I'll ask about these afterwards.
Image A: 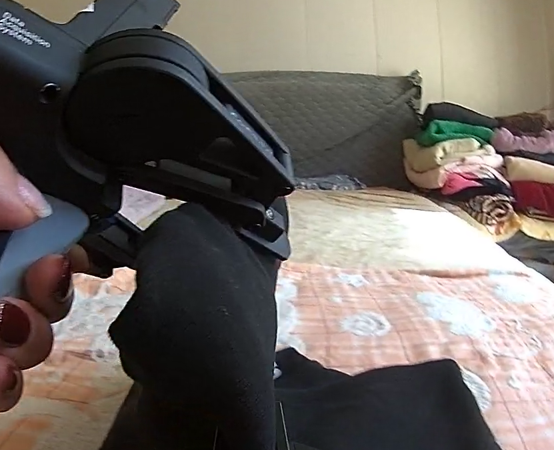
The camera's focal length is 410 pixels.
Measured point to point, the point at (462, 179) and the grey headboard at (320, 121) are 0.79 m apart.
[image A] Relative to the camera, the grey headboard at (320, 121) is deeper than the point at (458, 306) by 1.54 m.
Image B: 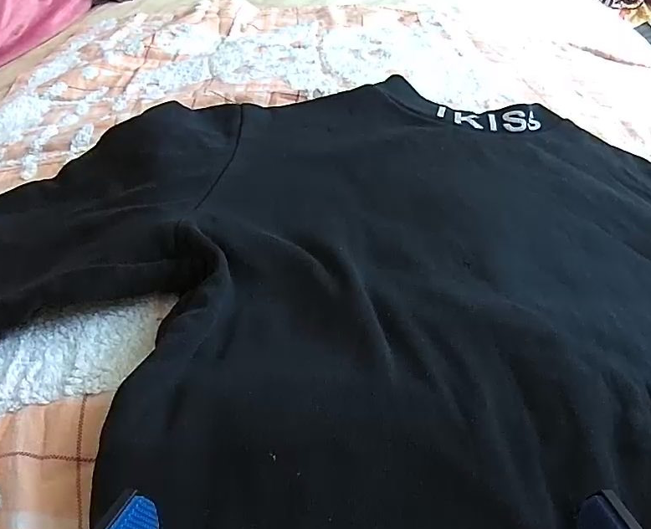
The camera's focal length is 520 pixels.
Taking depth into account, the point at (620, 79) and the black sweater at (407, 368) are 0.62 m apart.
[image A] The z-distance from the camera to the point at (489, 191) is 1.52 m.
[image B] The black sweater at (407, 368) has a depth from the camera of 0.21 m.
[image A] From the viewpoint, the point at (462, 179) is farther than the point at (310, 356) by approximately 1.18 m.
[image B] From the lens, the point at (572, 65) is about 0.60 m away.
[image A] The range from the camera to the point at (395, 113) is 2.03 m.
